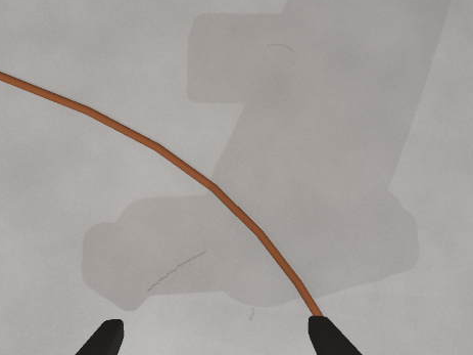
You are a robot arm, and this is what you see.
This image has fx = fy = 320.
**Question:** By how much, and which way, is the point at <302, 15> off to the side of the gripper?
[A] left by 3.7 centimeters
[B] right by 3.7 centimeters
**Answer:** [B]

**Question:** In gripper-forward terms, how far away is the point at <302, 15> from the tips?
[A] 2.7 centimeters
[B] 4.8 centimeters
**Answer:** [B]

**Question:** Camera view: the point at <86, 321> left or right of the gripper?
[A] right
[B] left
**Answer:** [B]

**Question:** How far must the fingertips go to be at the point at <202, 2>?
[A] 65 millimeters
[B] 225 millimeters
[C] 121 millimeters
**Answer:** [C]

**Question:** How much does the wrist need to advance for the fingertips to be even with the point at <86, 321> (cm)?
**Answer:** 1.2 centimeters

